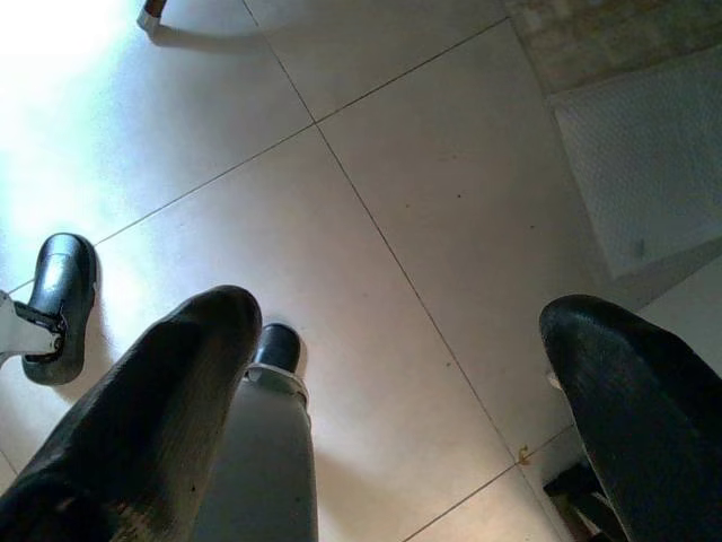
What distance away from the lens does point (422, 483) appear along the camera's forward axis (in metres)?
0.66

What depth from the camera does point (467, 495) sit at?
66.8cm

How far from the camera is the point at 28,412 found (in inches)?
23.44

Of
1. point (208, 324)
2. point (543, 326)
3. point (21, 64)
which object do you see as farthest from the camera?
point (21, 64)

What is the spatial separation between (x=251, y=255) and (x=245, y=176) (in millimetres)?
107

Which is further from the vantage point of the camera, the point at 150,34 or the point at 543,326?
the point at 150,34

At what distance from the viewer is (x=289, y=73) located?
0.61 meters

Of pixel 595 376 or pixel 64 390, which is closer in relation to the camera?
pixel 595 376

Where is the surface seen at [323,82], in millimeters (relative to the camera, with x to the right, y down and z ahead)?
(-49, -255, 619)

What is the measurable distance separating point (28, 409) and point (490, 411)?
2.061 ft

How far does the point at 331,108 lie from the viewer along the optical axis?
0.62 m

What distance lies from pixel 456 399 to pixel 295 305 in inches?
10.57

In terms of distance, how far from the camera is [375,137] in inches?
24.80

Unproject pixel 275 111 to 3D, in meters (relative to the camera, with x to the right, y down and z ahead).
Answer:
(-0.112, -0.214, 0.614)

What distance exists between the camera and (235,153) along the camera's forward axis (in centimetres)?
61.0

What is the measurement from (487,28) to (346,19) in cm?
20.4

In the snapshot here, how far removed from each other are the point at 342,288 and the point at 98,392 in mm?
569

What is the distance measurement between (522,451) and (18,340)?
678 millimetres

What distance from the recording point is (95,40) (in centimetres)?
58.8

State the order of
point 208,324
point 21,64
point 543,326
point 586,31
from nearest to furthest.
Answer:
point 208,324, point 543,326, point 21,64, point 586,31

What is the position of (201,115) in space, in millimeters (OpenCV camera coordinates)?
(-210, -205, 604)

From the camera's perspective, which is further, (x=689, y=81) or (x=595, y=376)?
(x=689, y=81)

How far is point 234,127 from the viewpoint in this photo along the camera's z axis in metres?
0.61
